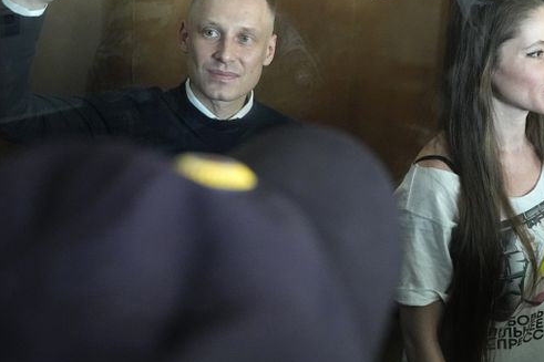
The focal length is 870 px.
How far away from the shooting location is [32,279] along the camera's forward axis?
34 centimetres

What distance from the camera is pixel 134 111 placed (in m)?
1.07

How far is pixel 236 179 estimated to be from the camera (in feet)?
1.28

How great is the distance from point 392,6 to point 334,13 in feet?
0.29

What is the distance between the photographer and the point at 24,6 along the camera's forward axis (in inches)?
46.0

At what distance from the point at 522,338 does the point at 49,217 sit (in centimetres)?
53

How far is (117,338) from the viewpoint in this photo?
0.34 metres

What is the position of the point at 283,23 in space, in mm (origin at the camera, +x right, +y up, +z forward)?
(12, 176, 970)

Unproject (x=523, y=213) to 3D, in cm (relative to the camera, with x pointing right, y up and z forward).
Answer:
(22, -3, 74)

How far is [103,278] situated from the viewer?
344 millimetres

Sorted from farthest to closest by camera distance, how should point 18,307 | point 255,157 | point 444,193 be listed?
1. point 444,193
2. point 255,157
3. point 18,307

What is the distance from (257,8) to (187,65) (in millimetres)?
117

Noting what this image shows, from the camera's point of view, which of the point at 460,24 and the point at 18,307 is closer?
the point at 18,307

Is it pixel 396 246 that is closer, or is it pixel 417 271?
pixel 396 246

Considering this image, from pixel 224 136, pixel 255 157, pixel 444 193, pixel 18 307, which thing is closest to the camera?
pixel 18 307

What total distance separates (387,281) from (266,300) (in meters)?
0.14

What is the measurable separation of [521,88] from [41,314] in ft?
1.72

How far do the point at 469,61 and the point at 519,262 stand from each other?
0.19m

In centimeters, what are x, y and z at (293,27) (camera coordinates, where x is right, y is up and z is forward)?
(2, 17, 97)

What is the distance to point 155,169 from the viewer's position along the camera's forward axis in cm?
36

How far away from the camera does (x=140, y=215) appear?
0.35m

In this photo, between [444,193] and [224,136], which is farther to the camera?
[224,136]

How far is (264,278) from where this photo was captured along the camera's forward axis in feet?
1.16
